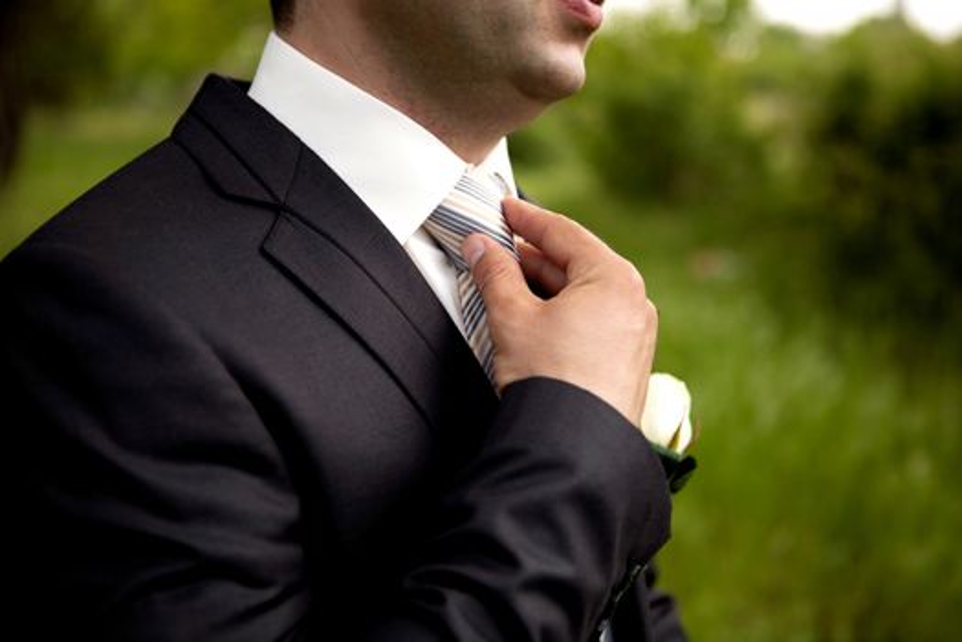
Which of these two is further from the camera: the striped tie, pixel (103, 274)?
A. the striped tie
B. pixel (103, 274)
A. the striped tie
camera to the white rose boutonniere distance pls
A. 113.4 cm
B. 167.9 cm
A. 113.4 cm
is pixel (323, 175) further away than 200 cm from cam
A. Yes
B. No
B. No
